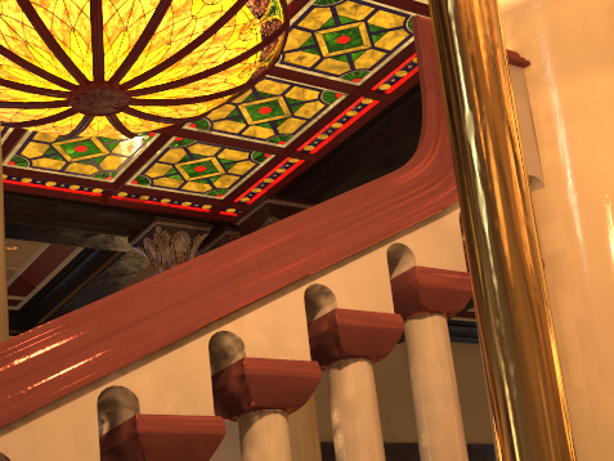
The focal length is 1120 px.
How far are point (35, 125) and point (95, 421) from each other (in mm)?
8377

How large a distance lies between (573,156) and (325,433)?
1435 centimetres

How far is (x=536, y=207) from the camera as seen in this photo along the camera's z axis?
5.24 ft

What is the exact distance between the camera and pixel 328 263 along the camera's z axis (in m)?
1.31

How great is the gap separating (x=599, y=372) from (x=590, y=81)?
0.42m

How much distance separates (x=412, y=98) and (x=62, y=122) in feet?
10.4

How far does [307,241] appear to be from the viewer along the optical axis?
1.35 meters

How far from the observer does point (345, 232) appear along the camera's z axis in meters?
1.36

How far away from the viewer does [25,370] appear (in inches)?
43.2

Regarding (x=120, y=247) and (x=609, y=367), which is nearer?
(x=609, y=367)

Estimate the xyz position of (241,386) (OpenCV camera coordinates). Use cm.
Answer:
(-7, 17, 120)

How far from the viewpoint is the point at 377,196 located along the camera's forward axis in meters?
1.46

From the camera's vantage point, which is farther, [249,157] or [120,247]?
[120,247]

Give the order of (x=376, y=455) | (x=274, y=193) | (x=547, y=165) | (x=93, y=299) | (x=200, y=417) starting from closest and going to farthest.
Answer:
(x=200, y=417)
(x=376, y=455)
(x=547, y=165)
(x=274, y=193)
(x=93, y=299)

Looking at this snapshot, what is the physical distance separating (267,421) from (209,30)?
7.42 metres

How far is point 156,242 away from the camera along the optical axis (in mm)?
11687

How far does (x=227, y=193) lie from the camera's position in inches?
471

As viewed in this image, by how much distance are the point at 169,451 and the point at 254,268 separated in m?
0.25

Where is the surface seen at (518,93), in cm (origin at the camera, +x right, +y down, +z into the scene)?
(30, -19, 164)

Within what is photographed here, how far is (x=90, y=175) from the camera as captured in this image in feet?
36.8

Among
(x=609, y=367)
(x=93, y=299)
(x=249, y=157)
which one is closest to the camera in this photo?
(x=609, y=367)

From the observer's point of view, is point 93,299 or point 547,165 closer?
point 547,165

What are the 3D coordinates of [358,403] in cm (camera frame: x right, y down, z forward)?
(6, 20, 129)
